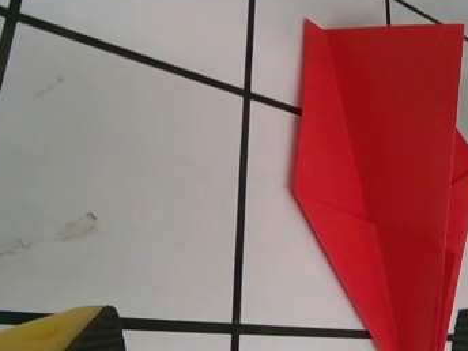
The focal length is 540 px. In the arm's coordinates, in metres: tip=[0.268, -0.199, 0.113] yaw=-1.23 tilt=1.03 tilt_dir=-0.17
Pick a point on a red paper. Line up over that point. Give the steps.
Red paper: pixel (387, 170)
Spot straight below the gripper: (74, 339)
Gap right in the image ≈ 0.134 m
Gap up in the image ≈ 0.080 m
Image right, in the arm's axes = (cos(yaw), sin(yaw)) = (cos(-1.23), sin(-1.23)) = (0.334, -0.942)
Image up, in the arm's axes = (-sin(yaw), cos(yaw)) = (0.942, 0.334)
Move = gap right × image right + gap up × image up = 0.134 × (0.334, -0.942) + 0.080 × (0.942, 0.334) = (0.120, -0.100) m
Goal = tip + move = (0.268, -0.199) + (0.120, -0.100) = (0.388, -0.299) m
Length of the move = √(0.120² + (-0.100)²) = 0.156 m
Lined up before the move (within 0.02 m)? 0.156 ≥ 0.02, so no
